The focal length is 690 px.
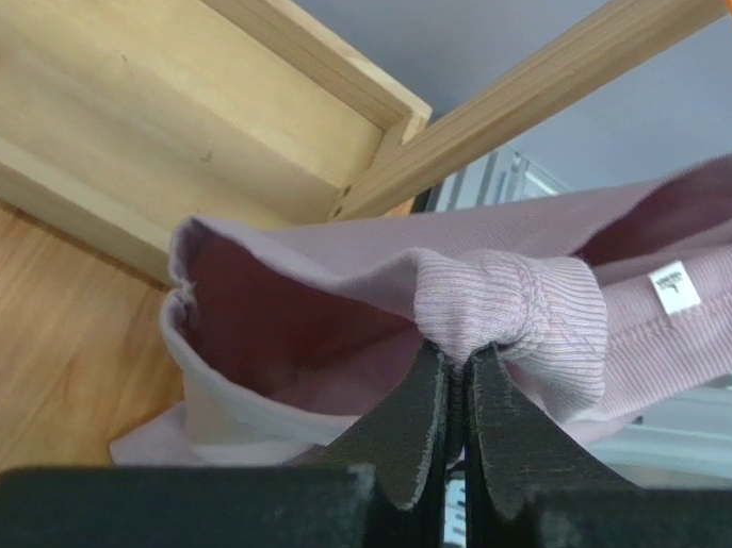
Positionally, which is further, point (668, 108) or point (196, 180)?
point (668, 108)

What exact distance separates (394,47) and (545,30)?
0.143m

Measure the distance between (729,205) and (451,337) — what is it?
134 mm

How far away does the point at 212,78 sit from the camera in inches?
21.93

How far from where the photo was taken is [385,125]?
2.037ft

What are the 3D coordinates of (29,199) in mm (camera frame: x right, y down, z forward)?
(-204, -46, 454)

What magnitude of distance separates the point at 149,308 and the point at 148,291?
0.039ft

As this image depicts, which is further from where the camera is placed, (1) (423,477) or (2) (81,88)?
(2) (81,88)

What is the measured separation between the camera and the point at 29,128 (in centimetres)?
48.2

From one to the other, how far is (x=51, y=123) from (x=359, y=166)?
0.234 m

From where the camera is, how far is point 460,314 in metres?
0.128

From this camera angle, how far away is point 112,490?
1.40 inches

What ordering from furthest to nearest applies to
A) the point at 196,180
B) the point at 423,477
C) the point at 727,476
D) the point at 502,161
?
the point at 502,161 > the point at 196,180 > the point at 727,476 > the point at 423,477

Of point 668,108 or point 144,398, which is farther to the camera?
point 668,108

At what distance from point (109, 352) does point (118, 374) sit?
0.015 metres

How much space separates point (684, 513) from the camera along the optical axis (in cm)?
3.2

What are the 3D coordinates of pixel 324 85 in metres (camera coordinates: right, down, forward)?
(-0.034, -0.164, 0.607)

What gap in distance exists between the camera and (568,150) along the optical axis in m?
0.695

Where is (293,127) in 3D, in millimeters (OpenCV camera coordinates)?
(-58, -122, 583)

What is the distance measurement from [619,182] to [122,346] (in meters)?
0.507

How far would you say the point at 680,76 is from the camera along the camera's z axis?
22.15 inches

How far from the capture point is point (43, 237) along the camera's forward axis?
0.476 meters

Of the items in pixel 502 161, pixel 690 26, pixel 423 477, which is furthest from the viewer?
pixel 502 161
